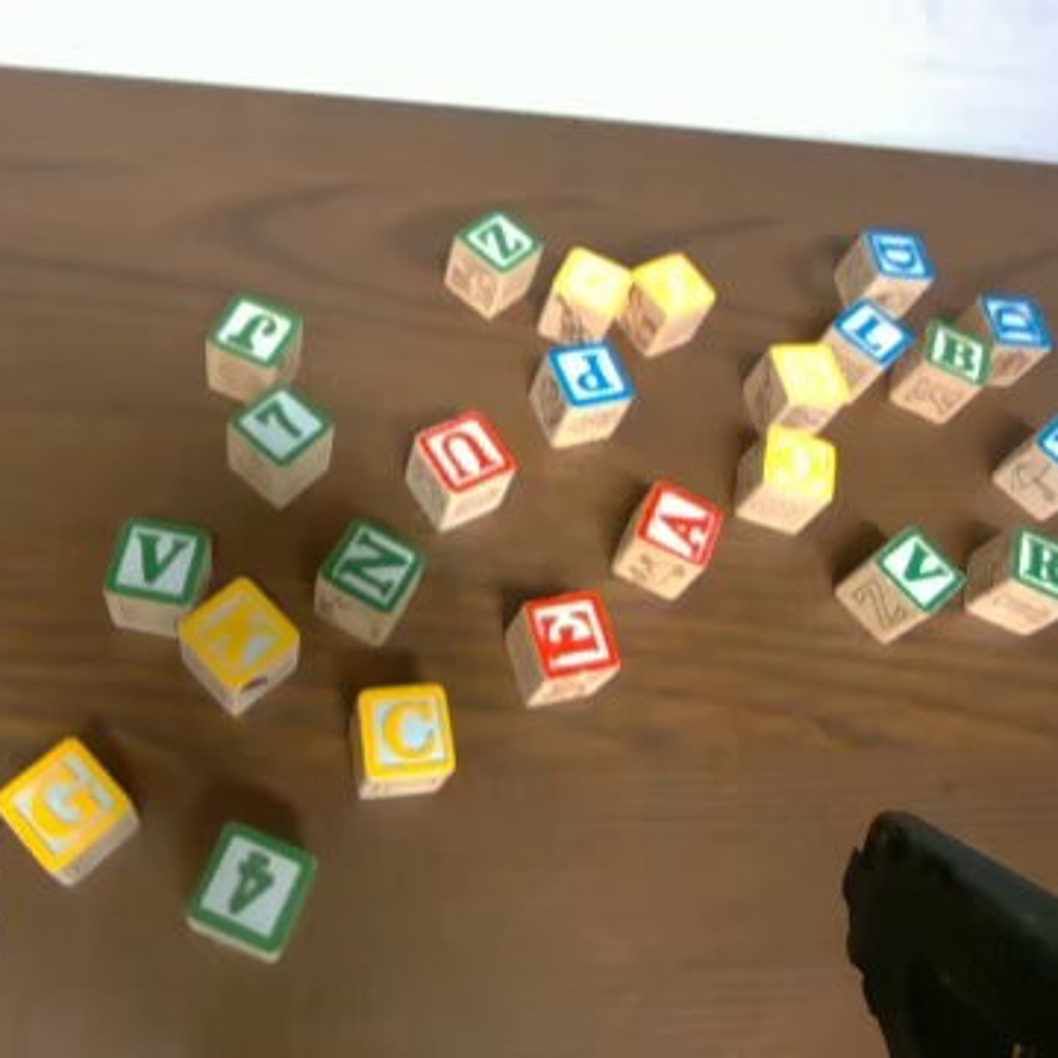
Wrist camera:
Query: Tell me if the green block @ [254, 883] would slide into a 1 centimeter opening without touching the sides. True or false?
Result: false
